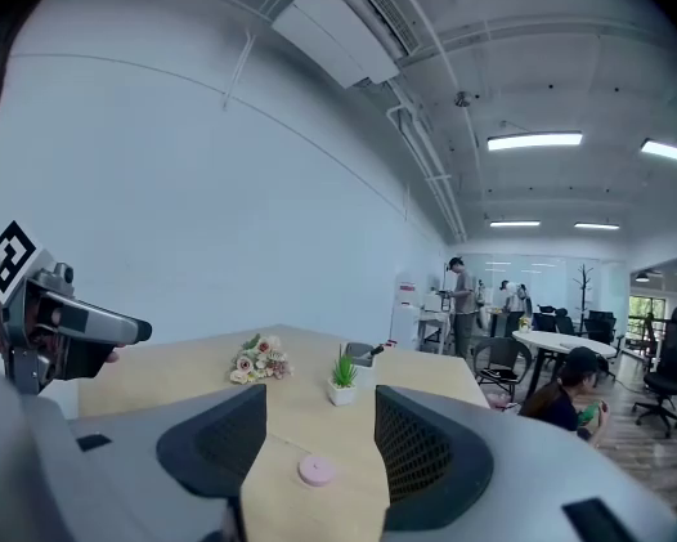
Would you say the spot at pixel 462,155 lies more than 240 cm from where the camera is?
yes
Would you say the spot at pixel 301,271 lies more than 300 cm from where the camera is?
no
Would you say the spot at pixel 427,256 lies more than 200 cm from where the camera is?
yes
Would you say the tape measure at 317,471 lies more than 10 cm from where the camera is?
yes
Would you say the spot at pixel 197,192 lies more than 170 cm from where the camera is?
no
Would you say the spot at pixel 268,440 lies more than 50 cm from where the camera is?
no
